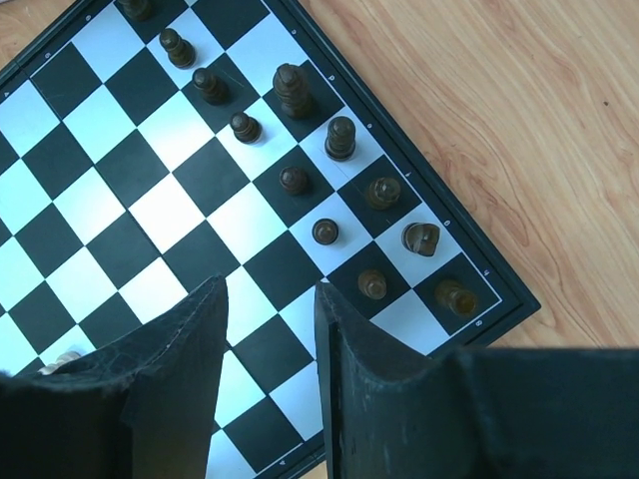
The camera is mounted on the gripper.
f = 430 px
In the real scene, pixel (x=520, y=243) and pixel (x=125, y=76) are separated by 26.2 cm, point to point.
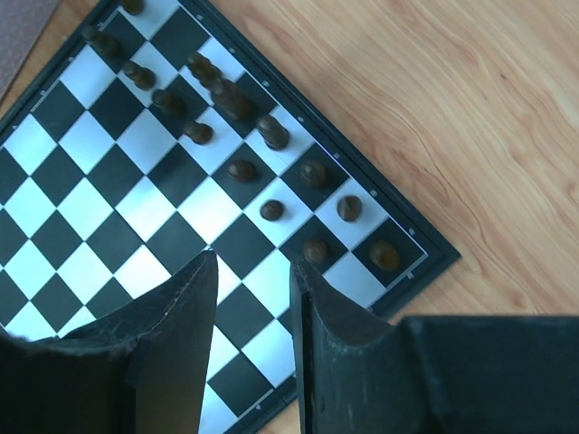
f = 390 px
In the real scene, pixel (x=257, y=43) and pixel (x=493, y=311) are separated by 25.9 cm, point to point.
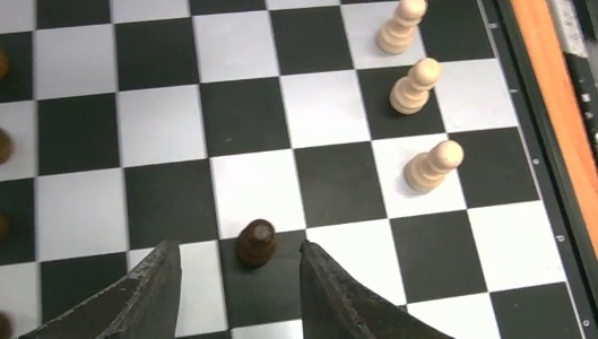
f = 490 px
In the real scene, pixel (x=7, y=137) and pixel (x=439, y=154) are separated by 17.4 cm, point to point.
